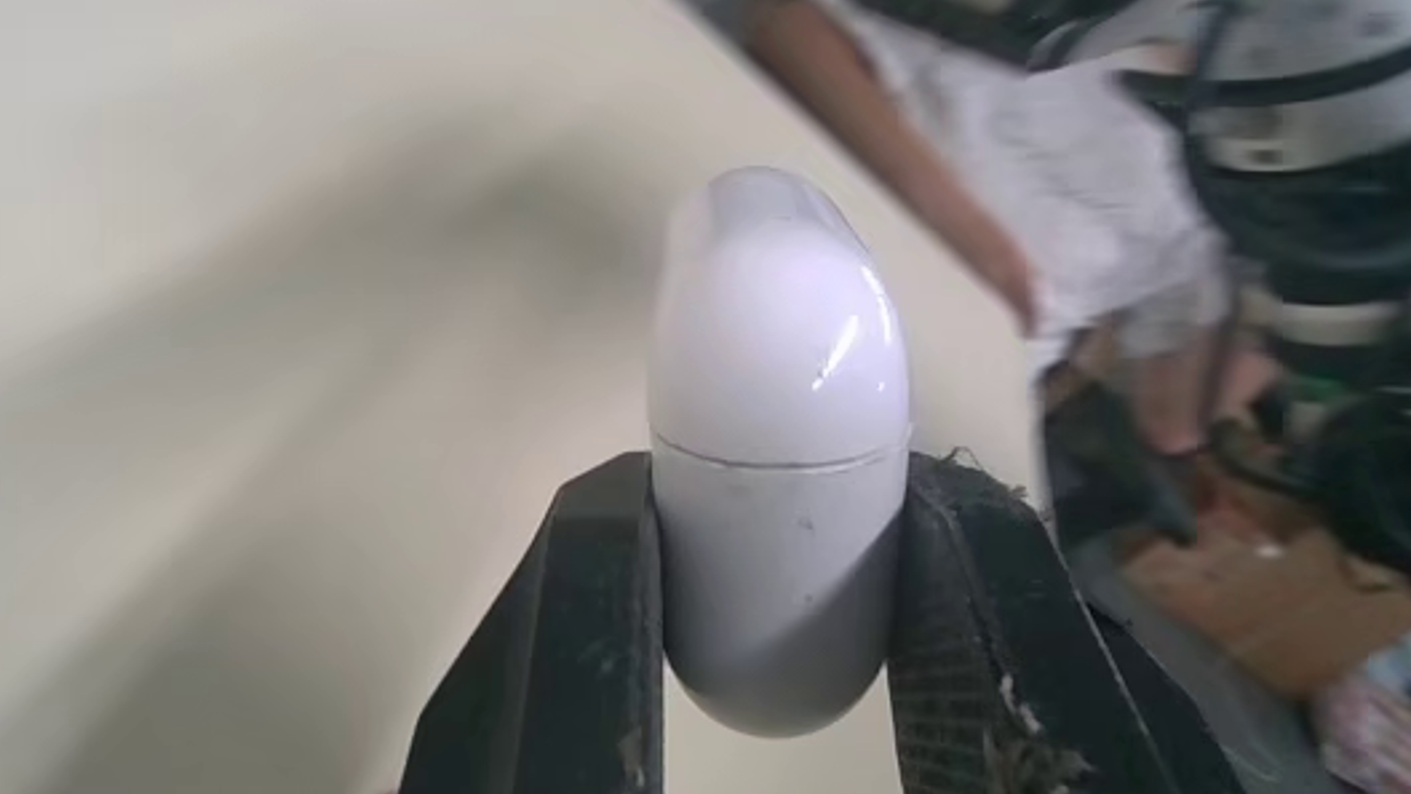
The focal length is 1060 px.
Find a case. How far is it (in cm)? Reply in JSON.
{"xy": [778, 445], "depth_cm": 7.5}
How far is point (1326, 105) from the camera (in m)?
0.235
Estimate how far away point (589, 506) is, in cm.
7.9
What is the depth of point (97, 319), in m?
0.188
